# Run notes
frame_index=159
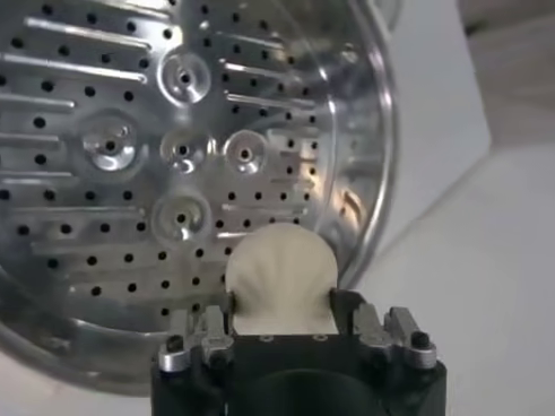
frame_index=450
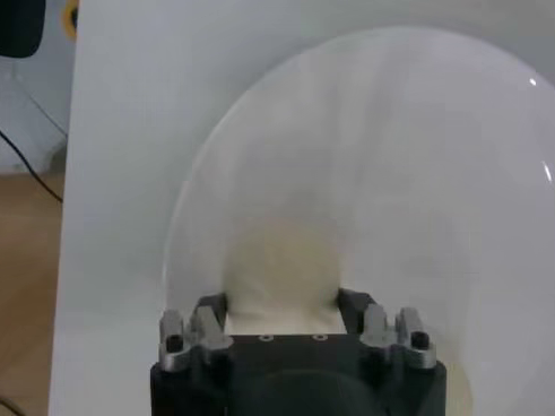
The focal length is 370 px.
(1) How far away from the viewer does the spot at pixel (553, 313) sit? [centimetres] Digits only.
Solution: 27.4
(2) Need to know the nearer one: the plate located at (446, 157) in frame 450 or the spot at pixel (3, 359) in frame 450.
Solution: plate located at (446, 157) in frame 450
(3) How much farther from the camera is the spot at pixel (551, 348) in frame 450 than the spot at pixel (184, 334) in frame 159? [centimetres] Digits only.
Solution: 11.5
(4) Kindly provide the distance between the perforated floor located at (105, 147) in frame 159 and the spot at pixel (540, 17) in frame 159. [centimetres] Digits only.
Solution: 147.8
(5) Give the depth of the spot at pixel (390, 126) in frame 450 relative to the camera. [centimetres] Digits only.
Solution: 24.9
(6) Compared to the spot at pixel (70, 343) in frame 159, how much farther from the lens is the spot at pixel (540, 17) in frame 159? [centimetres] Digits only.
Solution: 99.6
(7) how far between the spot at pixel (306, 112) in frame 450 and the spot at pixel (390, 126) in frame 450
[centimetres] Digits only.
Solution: 6.0
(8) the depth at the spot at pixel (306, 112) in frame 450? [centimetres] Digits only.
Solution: 23.1
